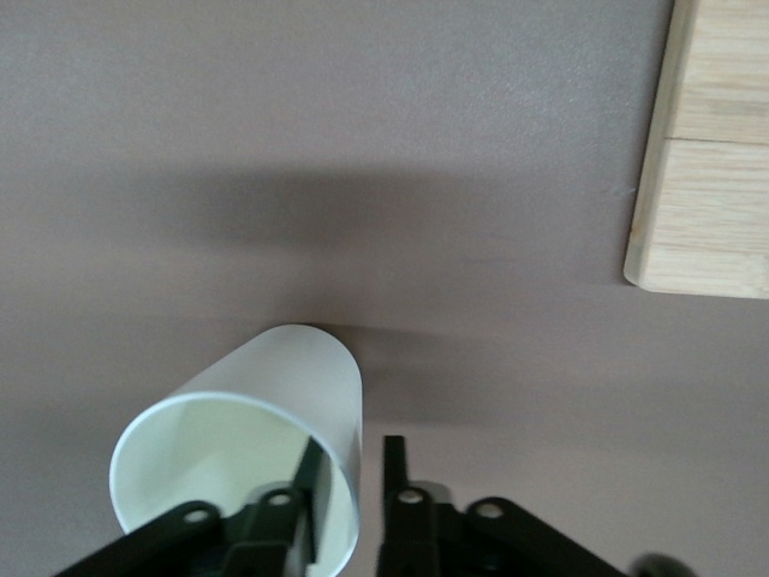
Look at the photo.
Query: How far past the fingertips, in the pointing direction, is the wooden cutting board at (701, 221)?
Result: 1.2 centimetres
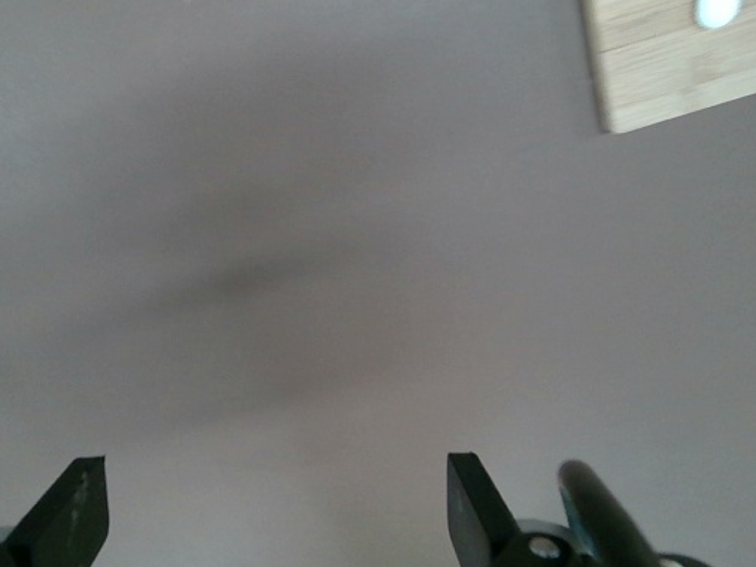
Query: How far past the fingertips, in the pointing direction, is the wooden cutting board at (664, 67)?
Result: 21.4 centimetres
